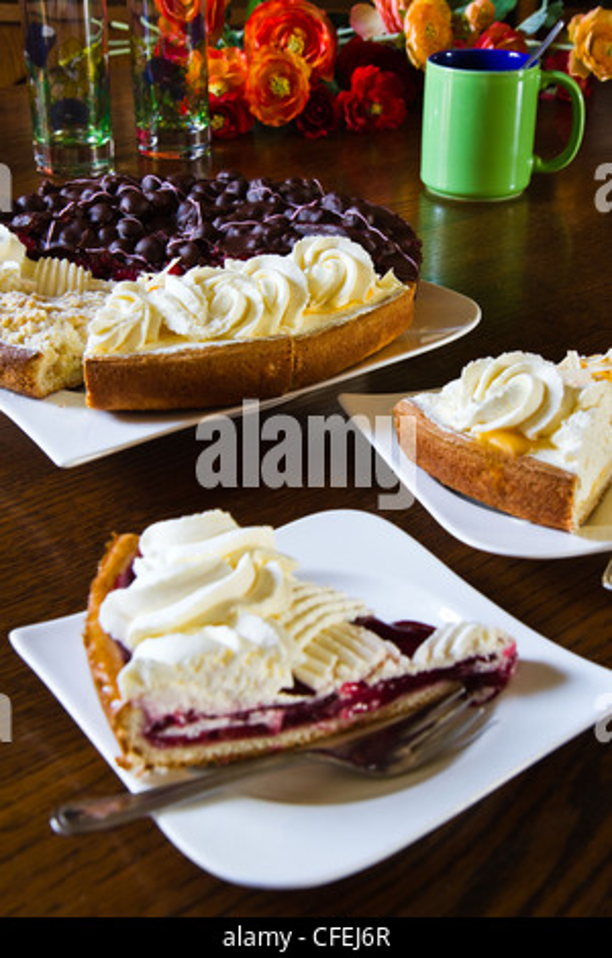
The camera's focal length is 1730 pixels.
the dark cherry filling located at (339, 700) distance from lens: 552mm
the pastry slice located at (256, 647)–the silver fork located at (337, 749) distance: 41mm
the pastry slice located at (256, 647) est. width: 74mm
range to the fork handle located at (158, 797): 513mm
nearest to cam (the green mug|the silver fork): The silver fork
